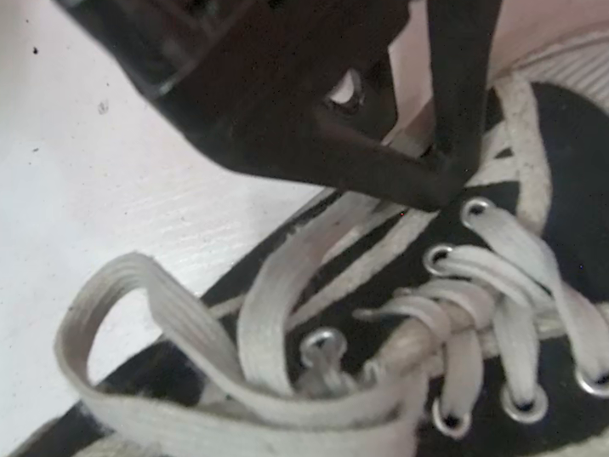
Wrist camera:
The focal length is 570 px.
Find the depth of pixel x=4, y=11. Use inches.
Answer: 9.5 inches
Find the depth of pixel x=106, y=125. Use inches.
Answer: 8.4 inches
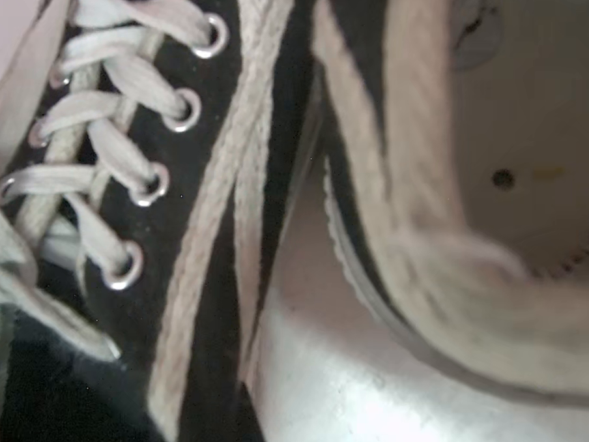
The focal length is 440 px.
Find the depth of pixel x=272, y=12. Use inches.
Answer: 3.2 inches
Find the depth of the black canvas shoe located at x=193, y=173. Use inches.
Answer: 3.2 inches
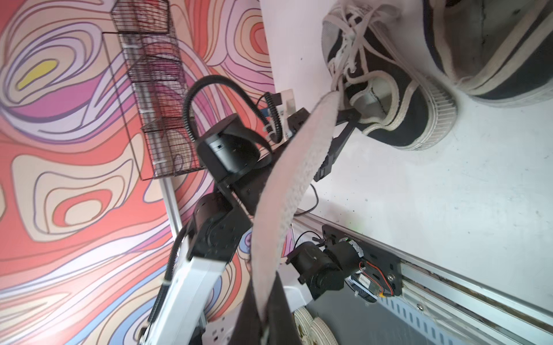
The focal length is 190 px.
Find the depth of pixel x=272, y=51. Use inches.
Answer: 22.7 inches
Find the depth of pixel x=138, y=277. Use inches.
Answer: 21.3 inches
